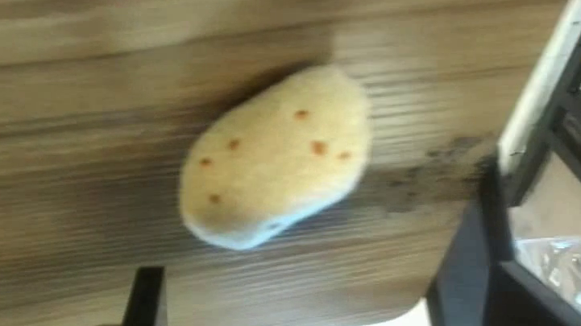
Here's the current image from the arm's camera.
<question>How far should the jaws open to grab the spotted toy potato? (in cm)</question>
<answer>3.6cm</answer>
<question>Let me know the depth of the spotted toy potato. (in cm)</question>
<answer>15.8cm</answer>
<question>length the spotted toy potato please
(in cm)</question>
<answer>6.1cm</answer>
